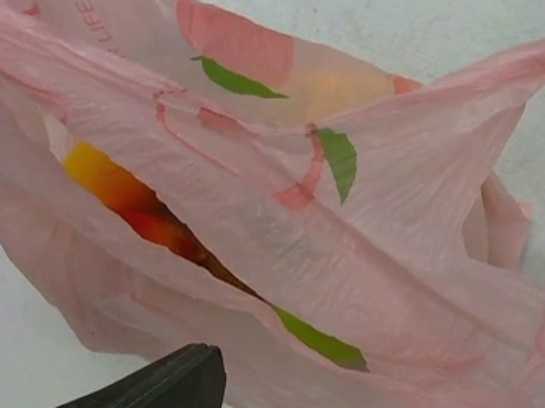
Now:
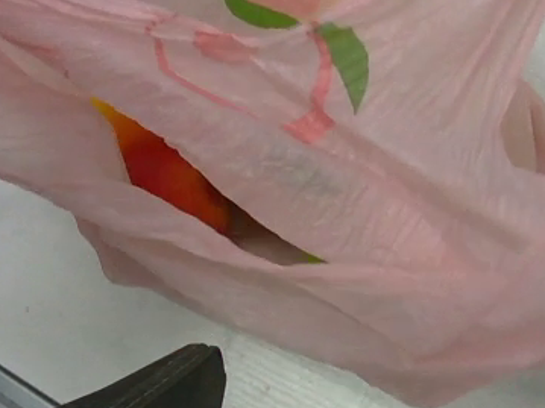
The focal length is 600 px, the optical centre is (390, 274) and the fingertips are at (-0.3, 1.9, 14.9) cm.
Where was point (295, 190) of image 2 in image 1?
[281, 250]
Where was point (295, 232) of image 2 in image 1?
[276, 288]
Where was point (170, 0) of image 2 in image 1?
[153, 61]
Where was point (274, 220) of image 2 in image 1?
[254, 277]
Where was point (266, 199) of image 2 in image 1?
[252, 256]
